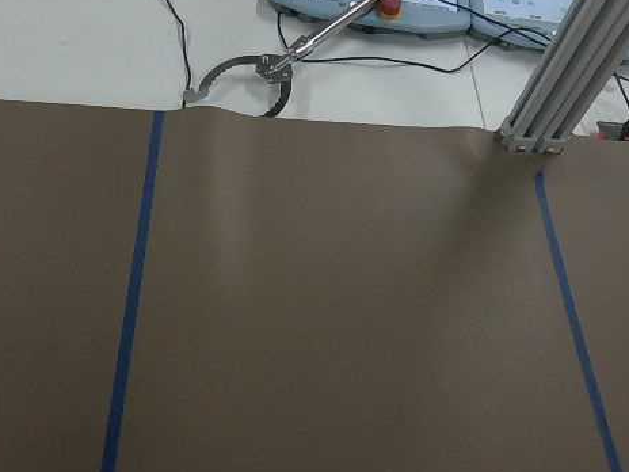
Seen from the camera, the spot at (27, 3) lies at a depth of 853mm.
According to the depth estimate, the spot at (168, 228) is 579mm from the camera.
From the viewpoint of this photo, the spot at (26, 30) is 827mm away.
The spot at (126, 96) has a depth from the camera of 790mm.
